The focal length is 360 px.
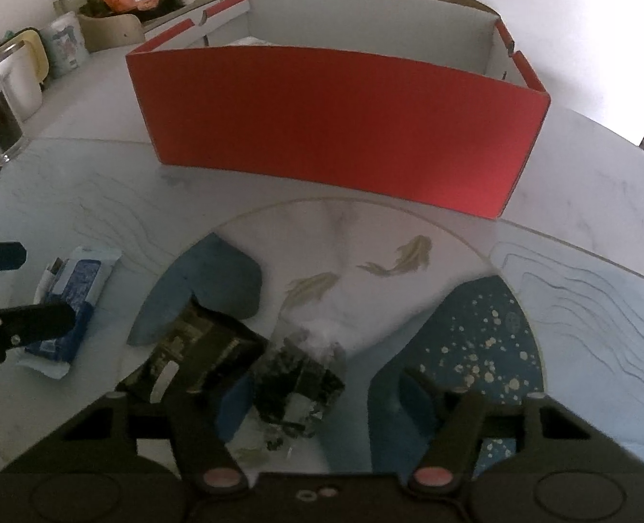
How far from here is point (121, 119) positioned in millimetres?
355

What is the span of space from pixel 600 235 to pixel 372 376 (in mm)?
240

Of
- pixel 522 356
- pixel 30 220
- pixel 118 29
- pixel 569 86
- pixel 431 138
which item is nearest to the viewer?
pixel 522 356

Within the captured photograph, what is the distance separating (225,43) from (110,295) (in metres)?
0.281

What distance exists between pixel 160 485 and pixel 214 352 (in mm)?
113

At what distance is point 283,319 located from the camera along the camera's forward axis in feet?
0.658

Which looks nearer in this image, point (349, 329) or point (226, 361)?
point (226, 361)

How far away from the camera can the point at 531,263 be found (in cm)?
22.3

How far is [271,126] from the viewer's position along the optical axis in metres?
0.232

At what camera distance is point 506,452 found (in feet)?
0.489

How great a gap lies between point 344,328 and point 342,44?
327 mm

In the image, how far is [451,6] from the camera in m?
0.284

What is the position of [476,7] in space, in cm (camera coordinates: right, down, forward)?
(42.2, -72.6, 74.8)

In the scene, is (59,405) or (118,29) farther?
(118,29)

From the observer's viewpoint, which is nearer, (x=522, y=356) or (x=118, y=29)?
(x=522, y=356)

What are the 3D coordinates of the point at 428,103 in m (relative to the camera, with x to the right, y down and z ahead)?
(0.060, -0.092, 0.187)

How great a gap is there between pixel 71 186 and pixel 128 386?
246 millimetres

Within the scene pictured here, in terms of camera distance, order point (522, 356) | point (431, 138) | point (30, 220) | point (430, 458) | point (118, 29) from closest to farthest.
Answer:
point (430, 458) → point (522, 356) → point (431, 138) → point (30, 220) → point (118, 29)

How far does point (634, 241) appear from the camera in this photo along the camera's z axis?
0.240m

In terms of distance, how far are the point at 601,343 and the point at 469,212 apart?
0.136 meters

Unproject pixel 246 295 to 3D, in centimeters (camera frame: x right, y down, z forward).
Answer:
(-4.5, 2.0, 21.0)

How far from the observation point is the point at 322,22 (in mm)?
337

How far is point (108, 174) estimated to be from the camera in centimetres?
29.1
